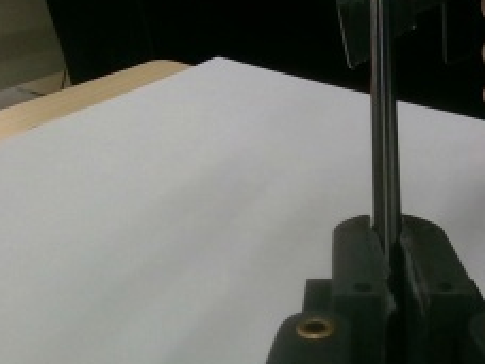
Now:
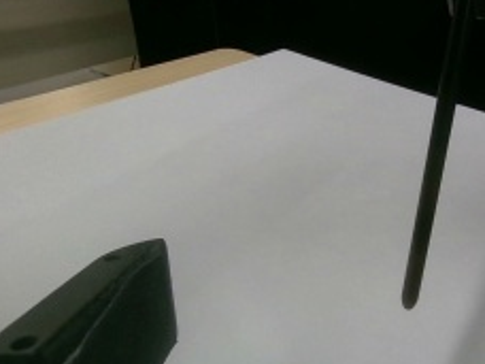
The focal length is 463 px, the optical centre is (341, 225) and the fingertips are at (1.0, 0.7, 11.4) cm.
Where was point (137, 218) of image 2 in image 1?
[75, 249]
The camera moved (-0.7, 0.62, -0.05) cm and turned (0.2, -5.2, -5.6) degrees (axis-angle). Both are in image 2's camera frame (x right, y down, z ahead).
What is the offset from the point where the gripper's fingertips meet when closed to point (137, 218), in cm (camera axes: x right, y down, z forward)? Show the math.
Same point in image 1: (75, 249)
Lens distortion: small, but the point shifts too little to triangulate reliably
Depth by eye ~ 30.5 cm
Right of the camera = (x - centre x) * depth / focal length = (137 - 341) * 30.5 / 463 = -13.4 cm
Down from the camera = (y - centre y) * depth / focal length = (218 - 225) * 30.5 / 463 = -0.5 cm
From the fingertips = (right, down, depth) - fingertips = (-13.4, -0.5, 30.5) - (1.0, 0.7, 11.4) = (-14.4, -1.2, 19.1) cm
Would the fingertips close on that exact spot? no
